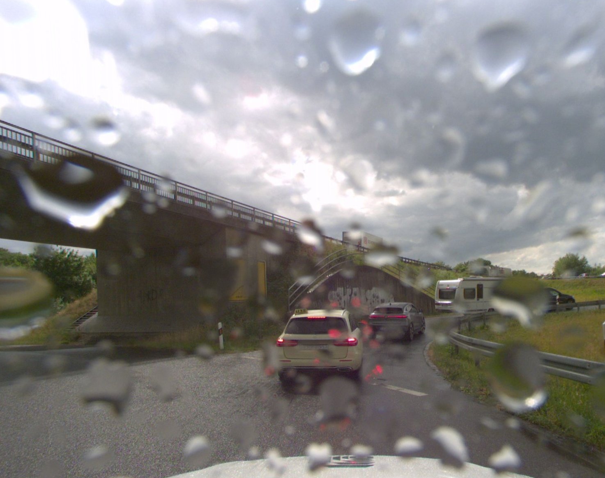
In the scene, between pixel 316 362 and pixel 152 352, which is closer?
pixel 316 362

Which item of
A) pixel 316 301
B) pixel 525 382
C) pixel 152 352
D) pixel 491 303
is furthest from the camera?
pixel 491 303

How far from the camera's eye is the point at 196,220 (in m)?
22.3

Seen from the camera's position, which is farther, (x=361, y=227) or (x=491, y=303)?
(x=361, y=227)

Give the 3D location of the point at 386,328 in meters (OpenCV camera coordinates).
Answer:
(3.34, 3.44, 15.07)

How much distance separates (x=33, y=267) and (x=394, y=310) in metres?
75.3

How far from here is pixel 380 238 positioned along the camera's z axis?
5325cm

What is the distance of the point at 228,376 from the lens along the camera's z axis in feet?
28.2

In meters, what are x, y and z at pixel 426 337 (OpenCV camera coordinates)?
(5.20, 4.01, 15.83)

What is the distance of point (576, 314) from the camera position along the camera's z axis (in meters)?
22.7

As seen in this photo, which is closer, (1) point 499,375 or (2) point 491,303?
(1) point 499,375

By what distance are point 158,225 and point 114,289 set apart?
9.82 meters

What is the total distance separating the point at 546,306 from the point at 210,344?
19813 mm

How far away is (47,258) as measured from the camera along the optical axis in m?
73.2

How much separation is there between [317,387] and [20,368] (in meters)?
9.01

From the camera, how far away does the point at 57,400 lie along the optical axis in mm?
6769

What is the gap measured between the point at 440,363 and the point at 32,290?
71252 millimetres

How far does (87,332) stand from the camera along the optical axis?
86.7ft

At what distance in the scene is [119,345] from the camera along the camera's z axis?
21.0 metres

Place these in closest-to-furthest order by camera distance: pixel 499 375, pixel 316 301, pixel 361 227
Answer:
pixel 499 375 < pixel 316 301 < pixel 361 227

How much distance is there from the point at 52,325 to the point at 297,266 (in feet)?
55.5

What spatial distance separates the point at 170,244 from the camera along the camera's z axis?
24.7 m

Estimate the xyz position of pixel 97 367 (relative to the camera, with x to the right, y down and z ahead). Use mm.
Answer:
(-5606, 3514, 11046)
